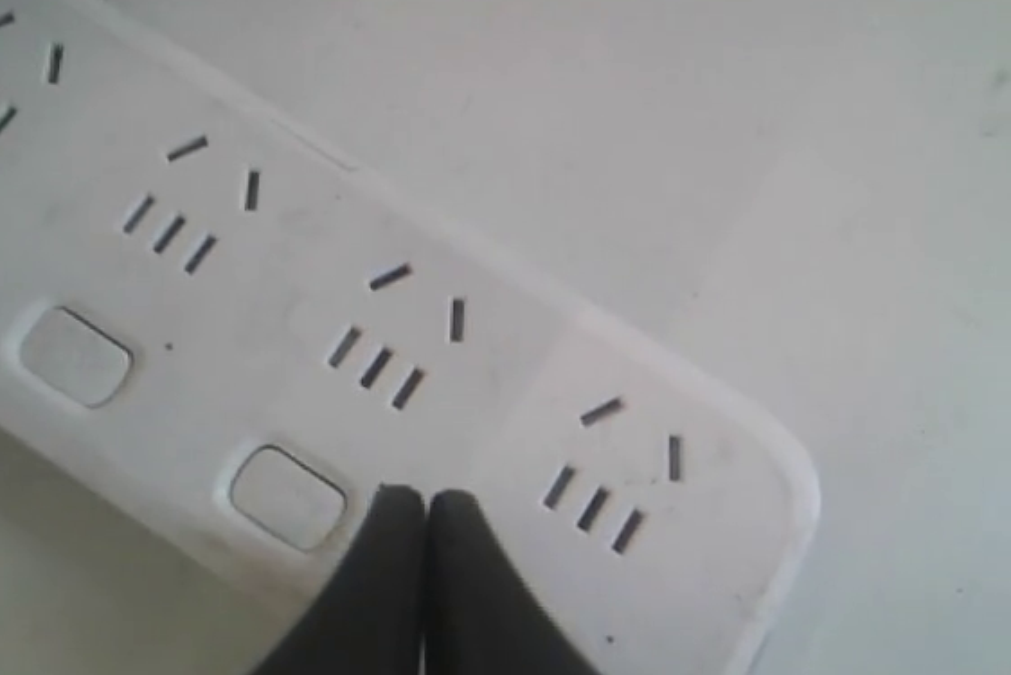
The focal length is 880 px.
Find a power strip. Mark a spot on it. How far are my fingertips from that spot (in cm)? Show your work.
Where the fingertips would meet: pixel (429, 608), depth ≈ 12.0 cm
Power strip: pixel (114, 251), depth ≈ 14.3 cm
Forward = object depth - fingertip depth = 14.3 - 12.0 = 2.3 cm
Right of the fingertips ≈ -5.1 cm
Down from the fingertips ≈ -5.1 cm
Total distance = √(forward² + right² + down²) = √(2.3² + (-5.1)² + (-5.1)²) = 7.6 cm
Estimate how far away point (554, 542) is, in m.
0.131
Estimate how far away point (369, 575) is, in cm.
10.1
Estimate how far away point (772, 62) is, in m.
0.191
